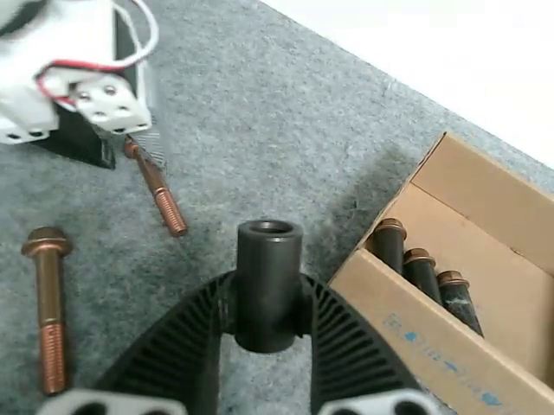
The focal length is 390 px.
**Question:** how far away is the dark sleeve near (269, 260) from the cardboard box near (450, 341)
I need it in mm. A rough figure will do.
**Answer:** 104 mm

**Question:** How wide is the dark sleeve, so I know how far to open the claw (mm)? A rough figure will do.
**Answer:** 20 mm

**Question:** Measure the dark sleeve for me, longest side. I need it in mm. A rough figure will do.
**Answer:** 41 mm

